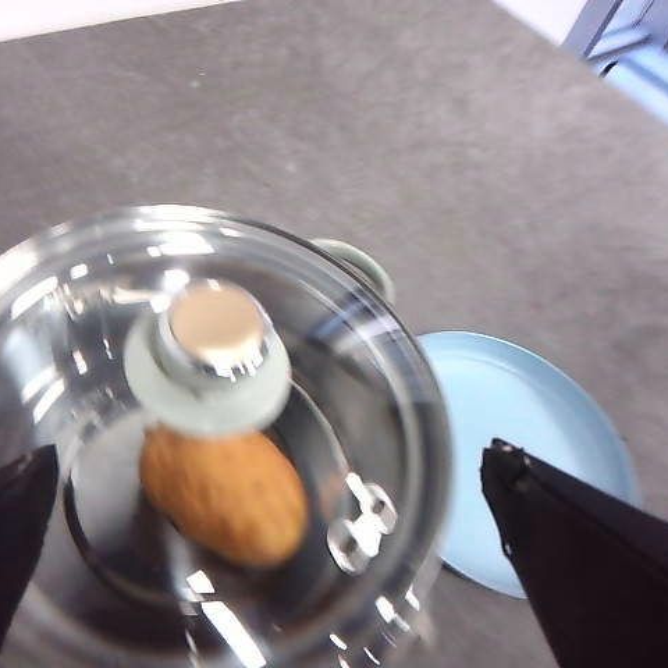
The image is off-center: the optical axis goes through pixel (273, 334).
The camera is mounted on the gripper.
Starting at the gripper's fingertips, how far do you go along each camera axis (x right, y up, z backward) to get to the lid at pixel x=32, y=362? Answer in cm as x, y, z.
(-11.8, 1.3, -17.8)

